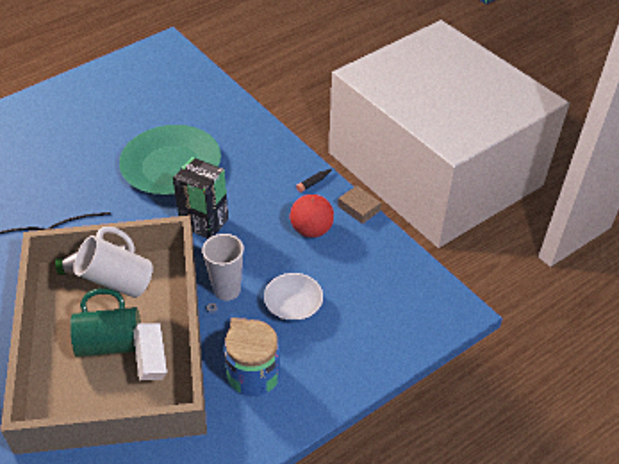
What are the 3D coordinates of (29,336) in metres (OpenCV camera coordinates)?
(-0.472, 0.176, 1.341)

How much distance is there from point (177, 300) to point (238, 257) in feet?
0.511

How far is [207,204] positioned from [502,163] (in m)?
1.343

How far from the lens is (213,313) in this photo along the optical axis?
1.404 metres

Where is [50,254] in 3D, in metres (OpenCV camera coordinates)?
(-0.473, 0.040, 1.462)

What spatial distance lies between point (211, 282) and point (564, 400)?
1279mm

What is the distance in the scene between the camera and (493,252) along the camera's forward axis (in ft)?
8.642

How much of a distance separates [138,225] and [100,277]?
0.179 m

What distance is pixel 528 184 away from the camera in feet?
9.053

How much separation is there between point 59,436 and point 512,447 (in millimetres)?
1362

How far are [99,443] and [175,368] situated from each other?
0.175 meters

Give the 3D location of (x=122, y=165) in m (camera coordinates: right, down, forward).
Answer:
(-0.377, -0.135, 1.625)

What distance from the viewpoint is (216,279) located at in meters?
1.376

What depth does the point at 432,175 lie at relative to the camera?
2.486 metres

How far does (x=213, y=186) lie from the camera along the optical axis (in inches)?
56.93

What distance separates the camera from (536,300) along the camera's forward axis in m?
2.508

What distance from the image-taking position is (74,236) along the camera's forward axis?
56.59 inches

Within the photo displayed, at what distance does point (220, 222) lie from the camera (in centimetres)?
152.8
